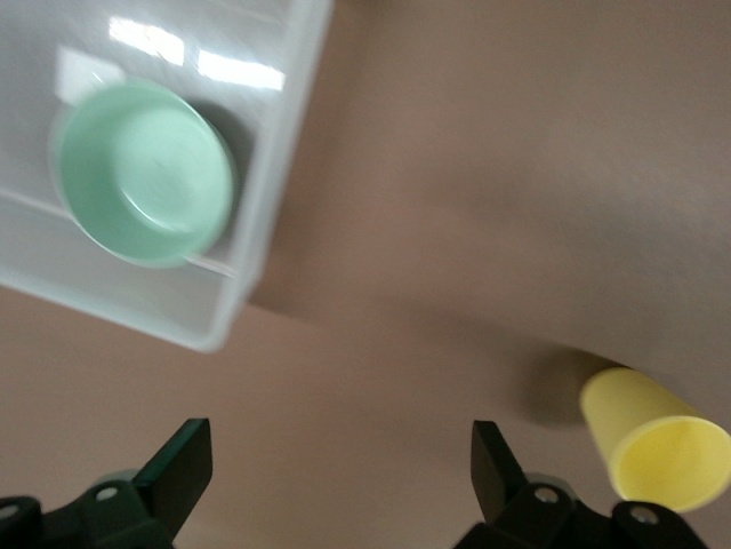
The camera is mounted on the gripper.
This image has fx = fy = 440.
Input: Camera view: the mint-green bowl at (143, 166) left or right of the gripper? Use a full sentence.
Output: The lateral correction needed for the mint-green bowl at (143, 166) is to the left.
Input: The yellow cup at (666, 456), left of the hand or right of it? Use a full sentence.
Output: The yellow cup at (666, 456) lies to the gripper's right.
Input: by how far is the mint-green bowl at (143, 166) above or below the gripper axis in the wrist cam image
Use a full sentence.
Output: Relative to where the jaws point in the wrist view, the mint-green bowl at (143, 166) is 13.3 cm up.
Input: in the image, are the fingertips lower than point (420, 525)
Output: No.
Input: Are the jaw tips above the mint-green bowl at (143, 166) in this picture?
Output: No.
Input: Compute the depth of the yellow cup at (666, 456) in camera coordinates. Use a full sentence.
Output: Measured from the camera, the yellow cup at (666, 456) is 32.9 cm away.
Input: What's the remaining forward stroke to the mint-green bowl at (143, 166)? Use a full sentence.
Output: Along the tool axis, the mint-green bowl at (143, 166) sits beyond the tool tip by 18.6 cm.
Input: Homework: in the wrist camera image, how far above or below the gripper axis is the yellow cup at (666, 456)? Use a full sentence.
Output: According to the wrist camera, the yellow cup at (666, 456) sits relative to the claw's center line at 8.5 cm down.
